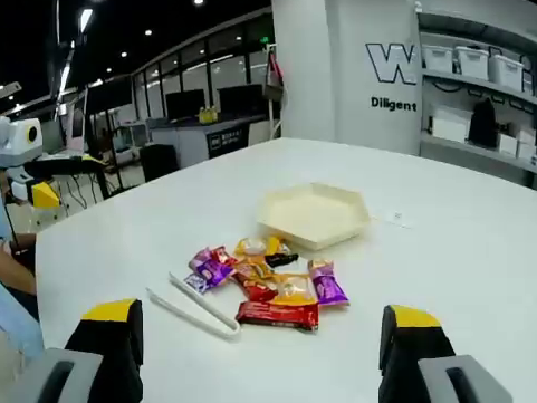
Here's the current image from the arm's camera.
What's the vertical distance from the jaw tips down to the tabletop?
Approx. 127 millimetres.
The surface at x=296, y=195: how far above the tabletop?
Approx. 19 millimetres.
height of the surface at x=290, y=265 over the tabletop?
Approx. 0 millimetres.
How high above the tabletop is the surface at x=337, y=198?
Approx. 19 millimetres.
